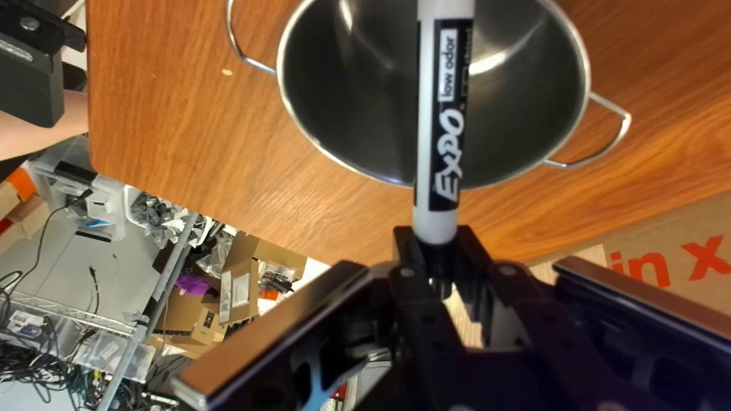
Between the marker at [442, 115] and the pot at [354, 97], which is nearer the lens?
The marker
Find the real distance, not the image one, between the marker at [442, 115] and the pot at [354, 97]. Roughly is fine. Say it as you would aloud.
Six centimetres
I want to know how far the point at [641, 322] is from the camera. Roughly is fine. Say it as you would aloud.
Ten centimetres
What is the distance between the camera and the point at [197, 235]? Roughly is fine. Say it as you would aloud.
One hundred sixty-five centimetres
